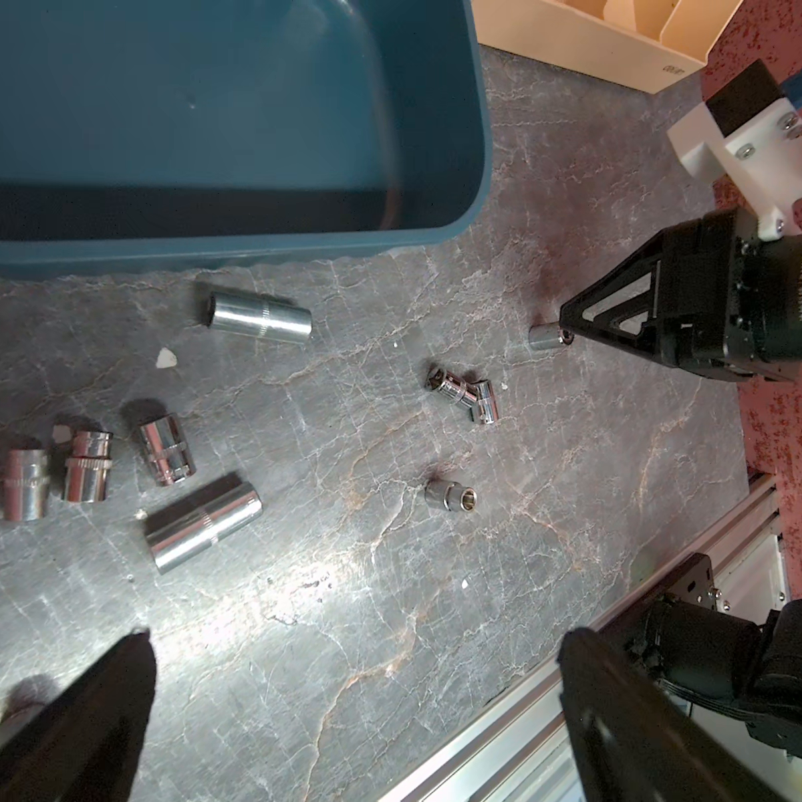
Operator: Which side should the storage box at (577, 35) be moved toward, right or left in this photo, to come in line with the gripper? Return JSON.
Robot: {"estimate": "left"}
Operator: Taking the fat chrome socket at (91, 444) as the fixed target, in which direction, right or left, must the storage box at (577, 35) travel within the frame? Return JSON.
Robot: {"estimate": "left"}
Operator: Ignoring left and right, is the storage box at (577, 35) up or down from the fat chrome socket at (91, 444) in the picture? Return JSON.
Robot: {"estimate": "up"}
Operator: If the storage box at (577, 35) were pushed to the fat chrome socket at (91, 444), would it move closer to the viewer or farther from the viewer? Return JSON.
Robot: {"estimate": "closer"}
